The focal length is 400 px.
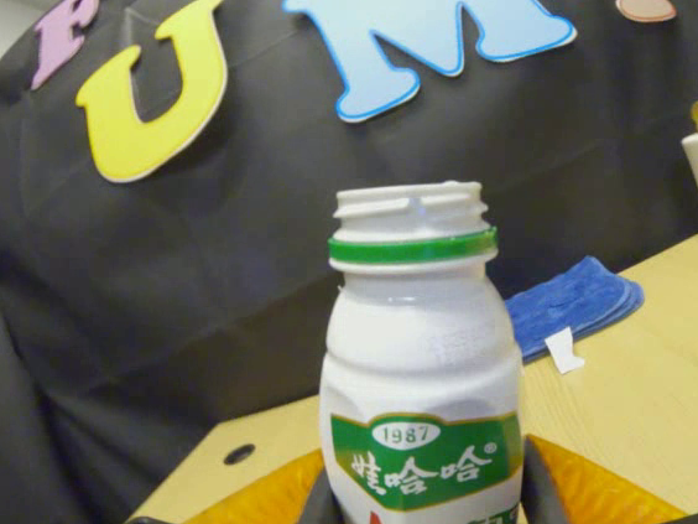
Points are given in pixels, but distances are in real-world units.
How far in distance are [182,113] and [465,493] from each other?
659 millimetres

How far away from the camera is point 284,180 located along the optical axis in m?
0.543

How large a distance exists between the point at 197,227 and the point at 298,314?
0.734 ft

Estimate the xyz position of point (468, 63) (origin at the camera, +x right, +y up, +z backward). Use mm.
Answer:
(146, 306, -453)

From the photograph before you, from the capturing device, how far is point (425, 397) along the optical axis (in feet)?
0.259

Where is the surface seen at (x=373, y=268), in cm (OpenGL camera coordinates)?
(0.5, -0.2, -8.7)

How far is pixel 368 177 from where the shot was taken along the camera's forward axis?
51.3 centimetres

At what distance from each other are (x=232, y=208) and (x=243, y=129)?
0.134 m

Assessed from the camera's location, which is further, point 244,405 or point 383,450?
point 244,405

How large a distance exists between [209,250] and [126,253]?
7.61 inches

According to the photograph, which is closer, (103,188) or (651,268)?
(651,268)

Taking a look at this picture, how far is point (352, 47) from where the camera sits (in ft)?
1.590

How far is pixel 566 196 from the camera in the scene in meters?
0.459

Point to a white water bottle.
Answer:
(426,405)

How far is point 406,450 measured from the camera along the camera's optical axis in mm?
79

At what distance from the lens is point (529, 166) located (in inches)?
18.20

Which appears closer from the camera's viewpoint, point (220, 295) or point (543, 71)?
point (543, 71)

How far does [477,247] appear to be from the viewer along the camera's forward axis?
3.32 inches
